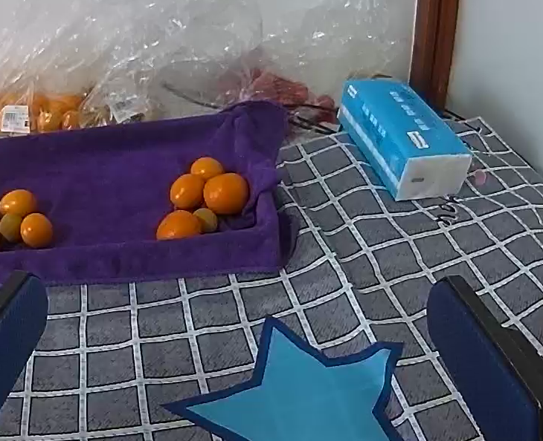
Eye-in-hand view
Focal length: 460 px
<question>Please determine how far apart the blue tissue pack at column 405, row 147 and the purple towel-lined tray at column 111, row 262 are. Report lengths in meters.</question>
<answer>0.285</answer>
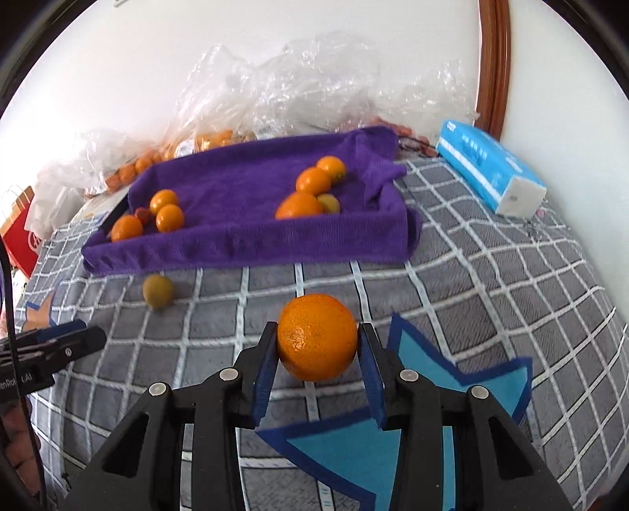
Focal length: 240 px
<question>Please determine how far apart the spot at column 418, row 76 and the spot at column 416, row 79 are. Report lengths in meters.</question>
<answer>0.018</answer>
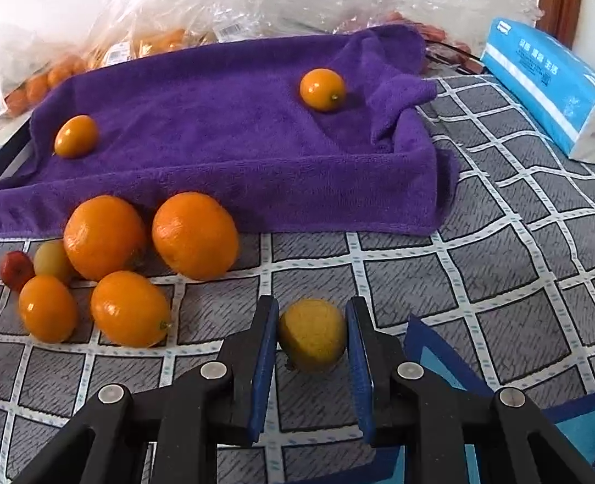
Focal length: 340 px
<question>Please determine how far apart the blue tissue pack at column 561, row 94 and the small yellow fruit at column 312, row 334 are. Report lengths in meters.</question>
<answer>0.242</answer>
